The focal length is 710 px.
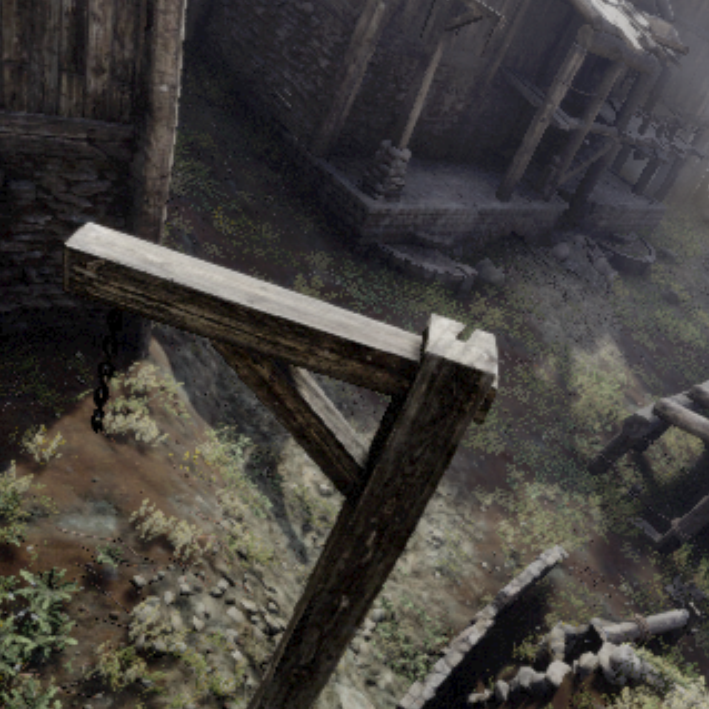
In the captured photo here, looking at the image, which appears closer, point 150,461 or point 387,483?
point 387,483

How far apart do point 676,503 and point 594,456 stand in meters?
2.52

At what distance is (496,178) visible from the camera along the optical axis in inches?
854

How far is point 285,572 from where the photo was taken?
31.1 feet

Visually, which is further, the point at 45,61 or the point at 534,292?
the point at 534,292

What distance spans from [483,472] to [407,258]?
5.71 meters

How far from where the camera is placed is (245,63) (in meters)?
18.8

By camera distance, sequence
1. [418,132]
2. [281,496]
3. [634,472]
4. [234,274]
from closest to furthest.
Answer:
[234,274] → [281,496] → [634,472] → [418,132]

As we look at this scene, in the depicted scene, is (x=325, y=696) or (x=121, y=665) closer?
(x=121, y=665)

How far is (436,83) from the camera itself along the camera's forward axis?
61.8 feet

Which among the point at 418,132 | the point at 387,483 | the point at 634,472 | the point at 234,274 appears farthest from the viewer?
the point at 418,132

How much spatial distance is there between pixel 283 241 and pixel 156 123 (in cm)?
765

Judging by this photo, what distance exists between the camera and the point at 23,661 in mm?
5965

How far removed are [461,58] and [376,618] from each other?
14.5 metres

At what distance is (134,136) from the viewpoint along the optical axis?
8.44 m

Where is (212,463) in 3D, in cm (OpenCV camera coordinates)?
(-182, 151, 1016)

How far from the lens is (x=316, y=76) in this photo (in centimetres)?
1729

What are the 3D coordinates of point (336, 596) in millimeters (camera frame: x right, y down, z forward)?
(-62, 1165, 3423)

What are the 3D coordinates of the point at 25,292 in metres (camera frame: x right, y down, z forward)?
(-3.53, -0.65, 8.93)

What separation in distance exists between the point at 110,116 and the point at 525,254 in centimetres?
1531

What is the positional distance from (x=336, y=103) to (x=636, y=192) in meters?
15.0

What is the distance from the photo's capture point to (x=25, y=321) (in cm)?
914

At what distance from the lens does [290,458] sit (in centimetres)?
1187
